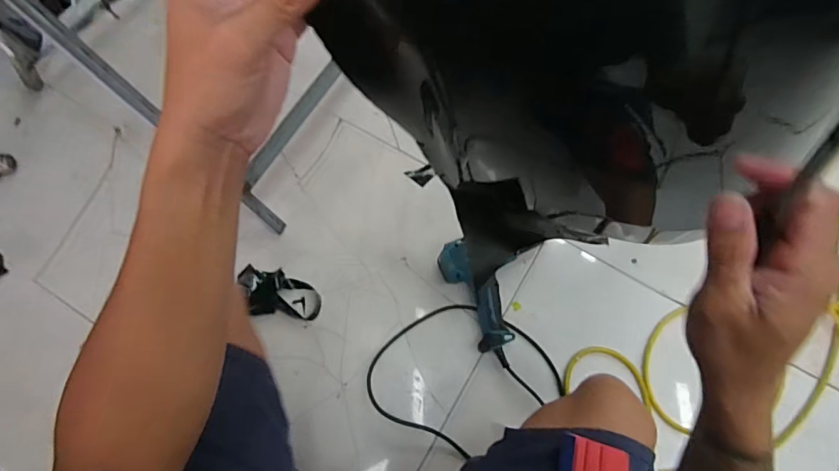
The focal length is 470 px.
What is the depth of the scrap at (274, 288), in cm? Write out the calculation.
Endpoints: (243, 289), (321, 297)
True size ≈ 14.3 cm
Apparent size = √((321 − 243)² + (297 − 289)²) = 78 px
Distance from the camera = focal length × true size ÷ apparent size = 470 × 14.3 ÷ 78 = 86.2 cm
